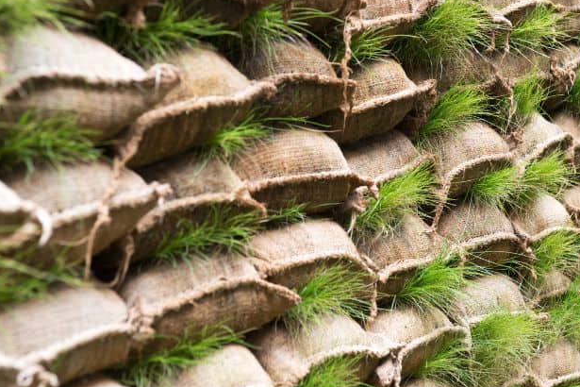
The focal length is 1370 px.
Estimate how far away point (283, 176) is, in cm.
319.2
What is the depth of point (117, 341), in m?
2.756
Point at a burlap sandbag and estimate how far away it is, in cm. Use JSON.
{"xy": [62, 87], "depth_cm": 262.0}
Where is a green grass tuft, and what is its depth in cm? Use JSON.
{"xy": [159, 31], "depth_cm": 292.7}
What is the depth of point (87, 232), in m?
2.689
